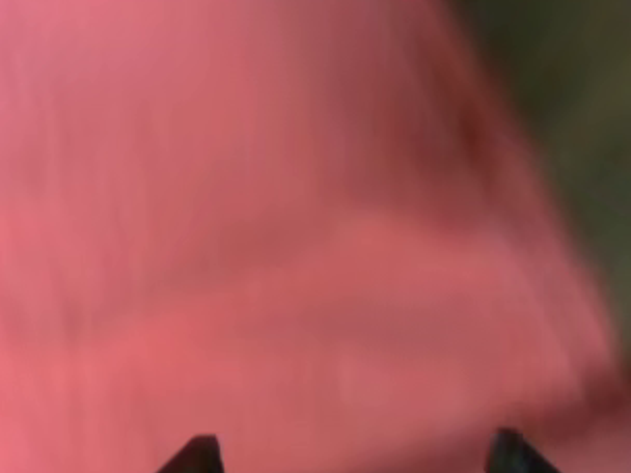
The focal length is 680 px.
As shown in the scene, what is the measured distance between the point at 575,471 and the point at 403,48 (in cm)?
13.6

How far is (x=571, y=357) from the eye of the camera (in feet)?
0.63

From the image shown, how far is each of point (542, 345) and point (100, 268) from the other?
0.14 meters

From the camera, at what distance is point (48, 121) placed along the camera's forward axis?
233mm

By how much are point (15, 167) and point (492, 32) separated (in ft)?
0.54

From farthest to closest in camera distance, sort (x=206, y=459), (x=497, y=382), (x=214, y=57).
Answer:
(x=214, y=57), (x=497, y=382), (x=206, y=459)

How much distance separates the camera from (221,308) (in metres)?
0.22

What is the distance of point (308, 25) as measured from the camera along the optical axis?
0.21 m

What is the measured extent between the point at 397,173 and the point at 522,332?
6.0 centimetres

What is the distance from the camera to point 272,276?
213mm

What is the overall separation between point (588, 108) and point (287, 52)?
0.308 ft

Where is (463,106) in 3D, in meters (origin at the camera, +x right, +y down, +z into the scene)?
(0.045, -0.039, 0.202)

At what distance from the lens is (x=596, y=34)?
19.5 cm

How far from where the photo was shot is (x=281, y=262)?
0.696ft

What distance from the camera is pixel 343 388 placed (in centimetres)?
20.6

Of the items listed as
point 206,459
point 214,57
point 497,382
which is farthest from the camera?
point 214,57

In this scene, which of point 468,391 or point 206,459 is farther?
point 468,391

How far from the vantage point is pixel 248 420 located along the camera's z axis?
0.21 meters

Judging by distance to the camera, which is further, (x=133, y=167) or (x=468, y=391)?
(x=133, y=167)

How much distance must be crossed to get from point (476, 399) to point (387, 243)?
5.3cm

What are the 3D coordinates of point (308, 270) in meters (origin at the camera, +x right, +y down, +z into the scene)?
(-0.002, 0.011, 0.210)

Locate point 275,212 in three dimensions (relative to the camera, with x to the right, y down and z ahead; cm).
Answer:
(-1.2, -0.7, 21.4)

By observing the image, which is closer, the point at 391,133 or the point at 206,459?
the point at 206,459
